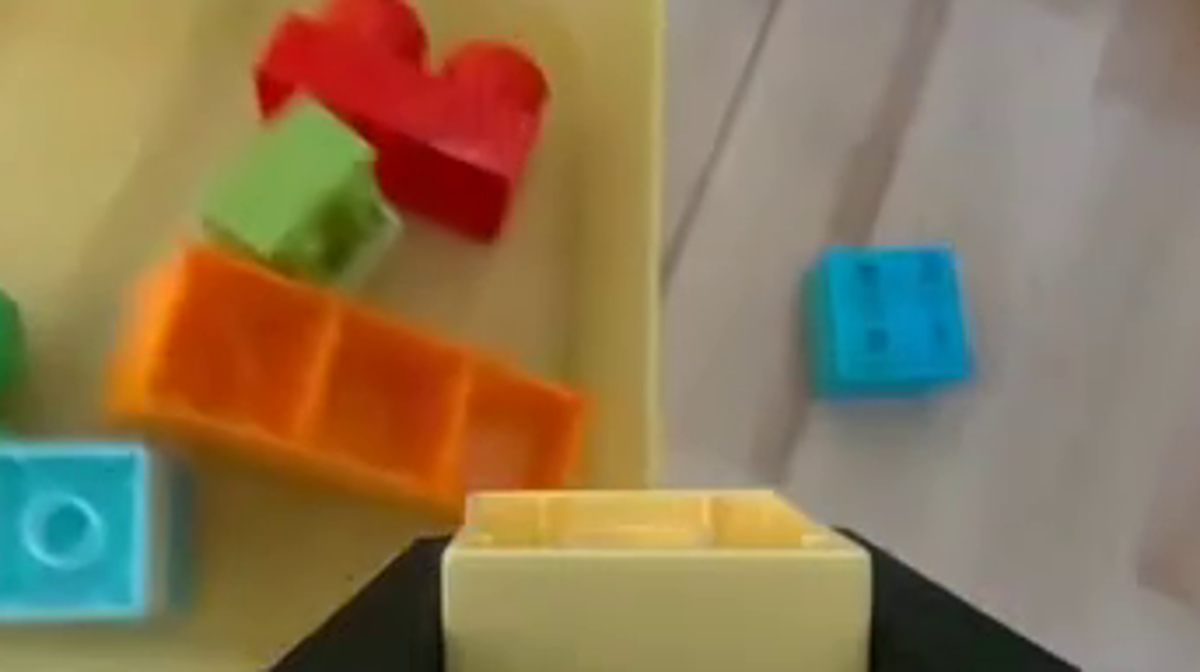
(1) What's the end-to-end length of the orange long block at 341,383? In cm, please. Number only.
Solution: 9.9
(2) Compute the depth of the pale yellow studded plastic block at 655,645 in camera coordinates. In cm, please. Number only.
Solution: 8.4
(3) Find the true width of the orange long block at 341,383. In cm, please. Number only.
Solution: 3.6
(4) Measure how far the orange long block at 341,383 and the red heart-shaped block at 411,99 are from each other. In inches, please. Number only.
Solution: 2.7
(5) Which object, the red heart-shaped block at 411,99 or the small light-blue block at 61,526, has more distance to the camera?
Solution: red heart-shaped block
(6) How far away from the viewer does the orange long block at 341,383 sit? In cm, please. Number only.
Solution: 23.5
